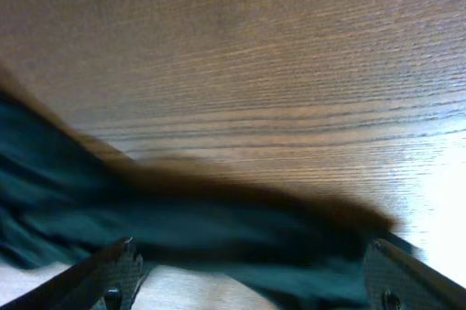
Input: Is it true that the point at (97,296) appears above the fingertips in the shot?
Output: No
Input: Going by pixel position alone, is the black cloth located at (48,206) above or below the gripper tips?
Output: Above
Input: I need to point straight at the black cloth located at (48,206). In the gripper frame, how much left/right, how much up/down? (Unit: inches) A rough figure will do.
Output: Left by 8 in and down by 4 in
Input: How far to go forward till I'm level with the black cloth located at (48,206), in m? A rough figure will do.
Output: 0.16 m
